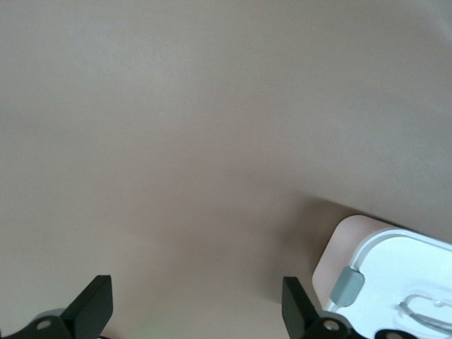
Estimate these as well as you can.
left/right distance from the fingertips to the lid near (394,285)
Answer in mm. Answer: right by 300
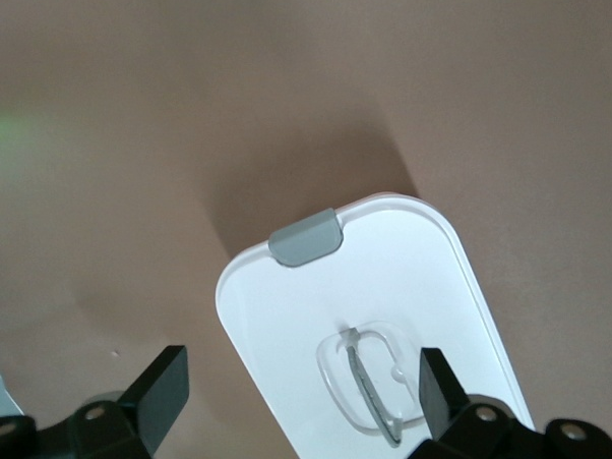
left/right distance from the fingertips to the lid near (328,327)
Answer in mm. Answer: right by 10
